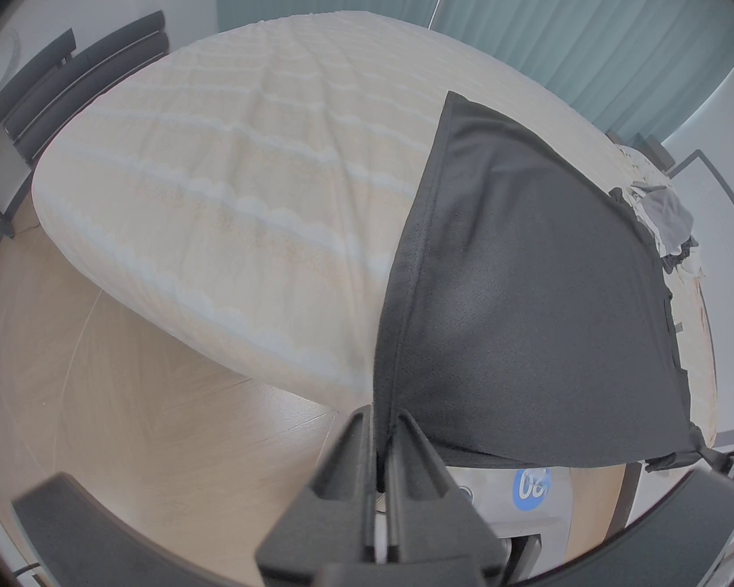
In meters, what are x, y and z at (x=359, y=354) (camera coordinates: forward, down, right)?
(0.133, 0.036, -0.004)

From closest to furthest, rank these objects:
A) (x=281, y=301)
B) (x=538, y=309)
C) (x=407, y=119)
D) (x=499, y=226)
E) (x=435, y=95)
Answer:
1. (x=281, y=301)
2. (x=538, y=309)
3. (x=499, y=226)
4. (x=407, y=119)
5. (x=435, y=95)

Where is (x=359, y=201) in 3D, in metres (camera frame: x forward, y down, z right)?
(0.168, -0.070, -0.006)

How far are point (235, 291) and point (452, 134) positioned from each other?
26.0cm

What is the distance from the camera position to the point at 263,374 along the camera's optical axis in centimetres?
14.3

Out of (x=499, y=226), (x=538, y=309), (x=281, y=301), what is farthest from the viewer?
(x=499, y=226)

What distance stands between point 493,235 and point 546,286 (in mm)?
66

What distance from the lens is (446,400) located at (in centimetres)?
13.2

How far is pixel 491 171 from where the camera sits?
19.9cm

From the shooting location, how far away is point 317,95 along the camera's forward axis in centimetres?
22.0

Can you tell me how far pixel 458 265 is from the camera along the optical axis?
15.7cm

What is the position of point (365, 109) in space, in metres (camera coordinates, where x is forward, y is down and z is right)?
(0.222, -0.212, -0.003)

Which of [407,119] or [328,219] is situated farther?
[407,119]

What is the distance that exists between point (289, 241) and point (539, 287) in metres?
0.199

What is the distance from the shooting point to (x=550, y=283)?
0.553 feet

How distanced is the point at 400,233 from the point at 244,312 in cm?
11.6

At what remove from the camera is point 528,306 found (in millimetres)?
156

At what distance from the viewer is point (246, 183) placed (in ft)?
0.517

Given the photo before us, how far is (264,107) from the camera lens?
19.8cm

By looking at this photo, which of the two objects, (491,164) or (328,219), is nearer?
(328,219)

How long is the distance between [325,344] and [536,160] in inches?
13.51

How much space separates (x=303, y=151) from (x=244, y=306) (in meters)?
0.142

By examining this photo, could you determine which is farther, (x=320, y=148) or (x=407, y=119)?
(x=407, y=119)
